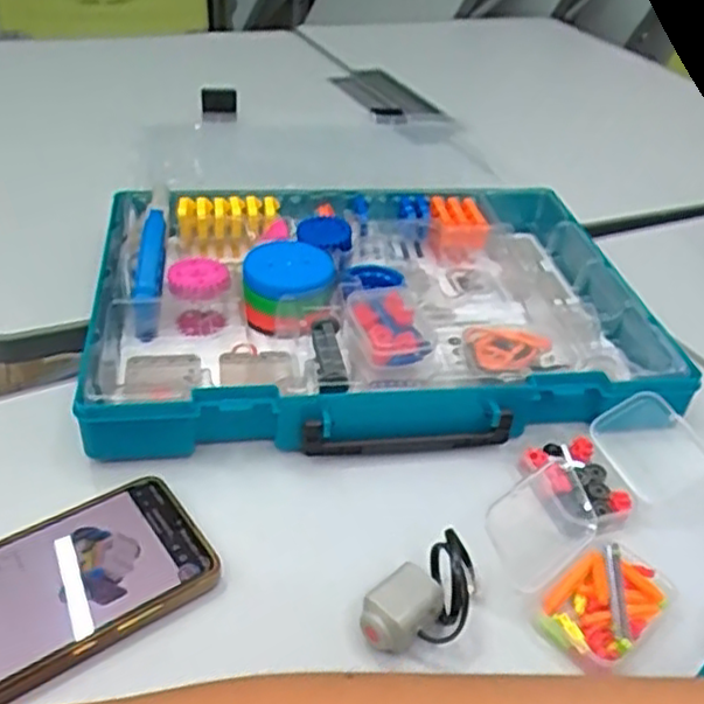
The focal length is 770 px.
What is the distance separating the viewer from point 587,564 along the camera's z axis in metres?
0.371

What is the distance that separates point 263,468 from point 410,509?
0.085 m

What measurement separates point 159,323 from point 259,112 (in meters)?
0.345

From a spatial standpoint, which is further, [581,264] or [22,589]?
[581,264]

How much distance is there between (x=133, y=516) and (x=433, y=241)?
0.311 metres

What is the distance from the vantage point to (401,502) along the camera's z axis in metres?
0.406

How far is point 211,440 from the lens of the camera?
43.3cm

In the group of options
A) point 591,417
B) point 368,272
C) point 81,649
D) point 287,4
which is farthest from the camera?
point 287,4

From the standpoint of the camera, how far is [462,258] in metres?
0.581

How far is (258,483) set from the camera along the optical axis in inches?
16.49

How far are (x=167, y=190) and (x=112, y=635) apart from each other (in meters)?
0.312

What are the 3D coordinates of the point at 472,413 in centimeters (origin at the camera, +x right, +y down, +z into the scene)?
(6.8, 3.5, 43.5)

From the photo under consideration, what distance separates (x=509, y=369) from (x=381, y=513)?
11.6cm

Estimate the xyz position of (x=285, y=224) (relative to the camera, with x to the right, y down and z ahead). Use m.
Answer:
(-0.047, -0.090, 0.544)

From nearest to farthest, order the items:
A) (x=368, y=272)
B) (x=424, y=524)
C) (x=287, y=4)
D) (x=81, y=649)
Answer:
(x=81, y=649), (x=424, y=524), (x=368, y=272), (x=287, y=4)

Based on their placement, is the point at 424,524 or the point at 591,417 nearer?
the point at 424,524

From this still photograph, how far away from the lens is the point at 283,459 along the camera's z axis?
43.0cm

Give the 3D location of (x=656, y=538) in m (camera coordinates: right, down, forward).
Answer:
(0.158, 0.097, 0.399)

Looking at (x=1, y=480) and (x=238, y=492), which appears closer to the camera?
(x=238, y=492)

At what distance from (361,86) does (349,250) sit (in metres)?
0.406

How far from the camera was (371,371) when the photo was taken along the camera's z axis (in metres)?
0.467

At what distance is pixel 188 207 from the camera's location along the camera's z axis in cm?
55.0

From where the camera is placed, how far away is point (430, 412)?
43.3 centimetres
